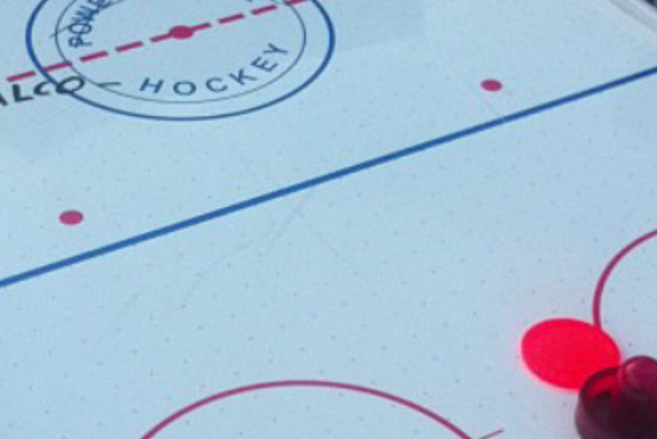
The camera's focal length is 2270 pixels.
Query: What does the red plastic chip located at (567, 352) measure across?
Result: 0.05m
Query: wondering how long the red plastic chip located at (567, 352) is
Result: 0.07m
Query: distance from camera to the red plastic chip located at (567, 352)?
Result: 1.67m
